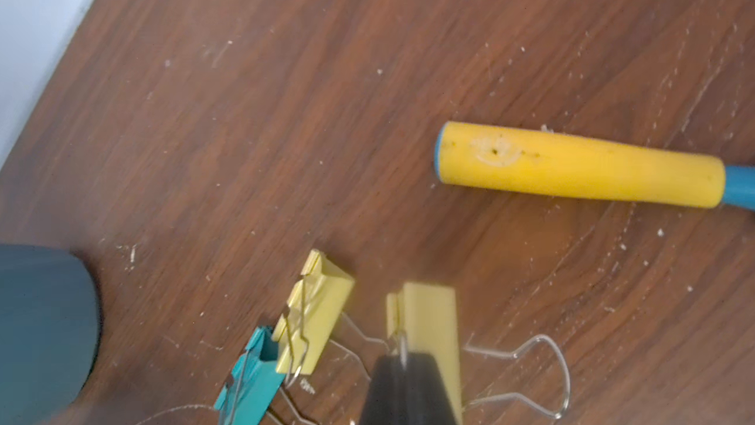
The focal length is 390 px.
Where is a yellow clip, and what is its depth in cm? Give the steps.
Location: (325, 285)
Opposite edges: (287, 306), (334, 328)
Apparent size = sqrt((334 - 287)^2 + (328 - 306)^2) = 52 px
Real size: about 2.7 cm
Depth = focal length * real size / apparent size = 390 * 2.7 / 52 = 20.2 cm
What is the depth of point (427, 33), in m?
0.207
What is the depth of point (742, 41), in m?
0.150
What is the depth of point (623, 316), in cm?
15.1
